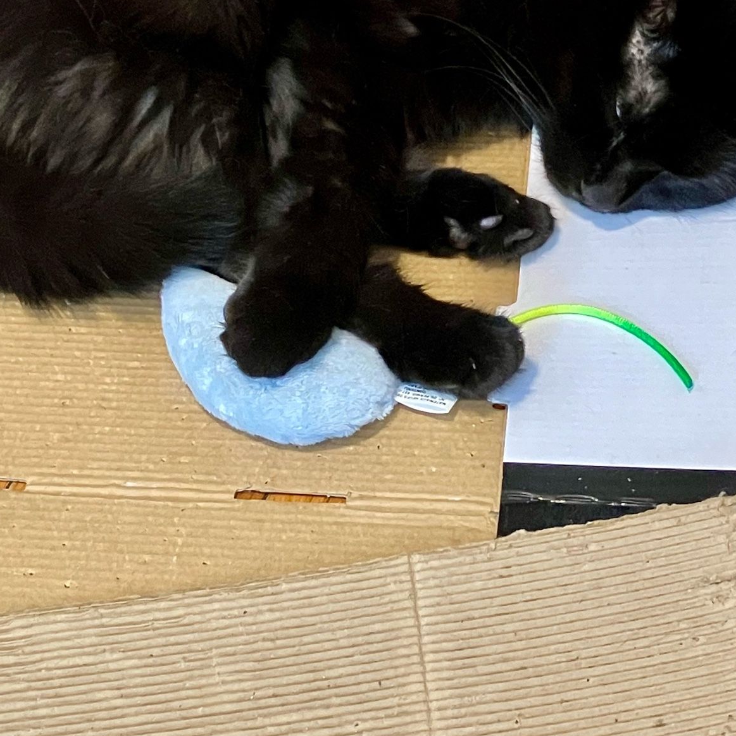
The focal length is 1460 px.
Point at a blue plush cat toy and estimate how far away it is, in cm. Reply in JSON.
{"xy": [270, 400], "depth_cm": 58.5}
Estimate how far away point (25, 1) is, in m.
0.569
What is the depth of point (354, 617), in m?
0.574
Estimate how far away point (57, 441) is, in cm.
61.5
